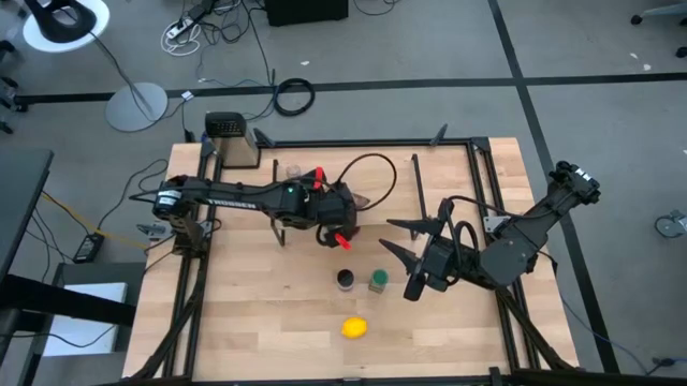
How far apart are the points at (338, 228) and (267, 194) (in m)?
0.215
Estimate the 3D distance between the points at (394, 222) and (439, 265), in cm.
11.9
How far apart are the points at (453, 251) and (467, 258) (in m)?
0.050
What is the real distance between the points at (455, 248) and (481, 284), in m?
0.075
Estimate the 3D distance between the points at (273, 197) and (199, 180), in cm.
14.5
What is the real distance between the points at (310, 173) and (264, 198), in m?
0.186
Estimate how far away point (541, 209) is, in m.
0.599
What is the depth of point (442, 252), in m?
0.515
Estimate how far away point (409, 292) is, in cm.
58.2
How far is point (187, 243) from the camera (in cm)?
89.2
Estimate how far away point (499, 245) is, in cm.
49.2
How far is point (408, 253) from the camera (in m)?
0.611
